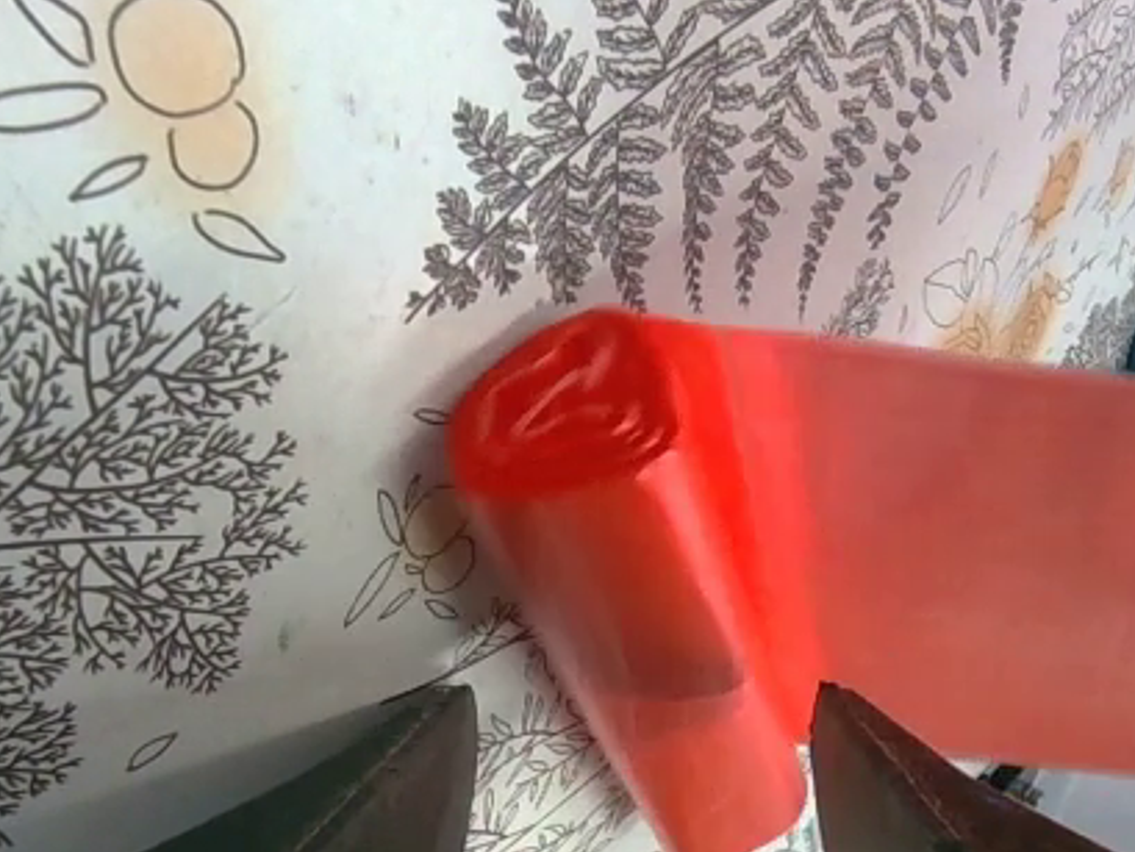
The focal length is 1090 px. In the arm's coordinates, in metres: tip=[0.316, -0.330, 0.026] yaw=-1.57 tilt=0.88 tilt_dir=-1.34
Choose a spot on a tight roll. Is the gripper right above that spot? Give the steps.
Tight roll: at (625, 611)
Going straight down, the gripper lands at: (614, 697)
Gap right in the picture ~ 0.000 m
Gap up in the picture ~ 0.018 m
Picture right, in the arm's axes = (cos(yaw), sin(yaw)) = (cos(-1.57), sin(-1.57)) = (0.001, -1.000)
Picture up, in the arm's axes = (-sin(yaw), cos(yaw)) = (1.000, 0.001)
Move = gap right * picture right + gap up * picture up = 0.000 * (0.001, -1.000) + 0.018 * (1.000, 0.001) = (0.018, 0.000) m
Goal = tip + move = (0.316, -0.330) + (0.018, 0.000) = (0.334, -0.330) m
Length of the move = sqrt(0.018**2 + 0.000**2) = 0.018 m
Lined up (within 0.02 m)? 0.018 < 0.02, so yes
